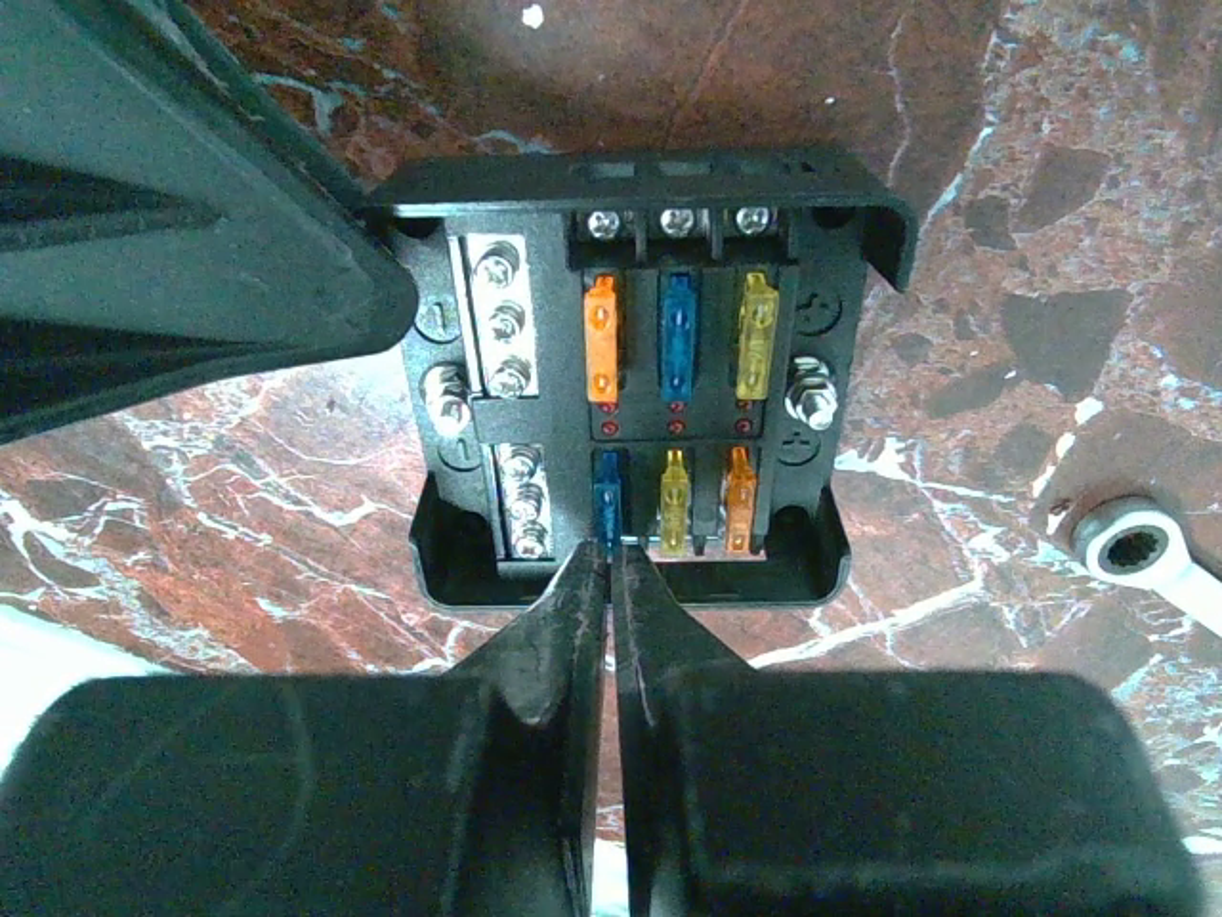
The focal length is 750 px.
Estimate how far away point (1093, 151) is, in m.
0.133
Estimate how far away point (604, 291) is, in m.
0.118
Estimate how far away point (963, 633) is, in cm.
20.6
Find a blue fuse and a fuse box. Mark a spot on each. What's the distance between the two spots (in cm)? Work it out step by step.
Blue fuse: at (680, 306), depth ≈ 11.9 cm
Fuse box: at (631, 342), depth ≈ 12.8 cm
Difference in the image plane ≈ 0.9 cm
Depth difference = 12.8 − 11.9 = 0.9 cm
Total distance = √(difference in the image plane² + depth difference²) = √(0.9² + 0.9²) = 1.3 cm
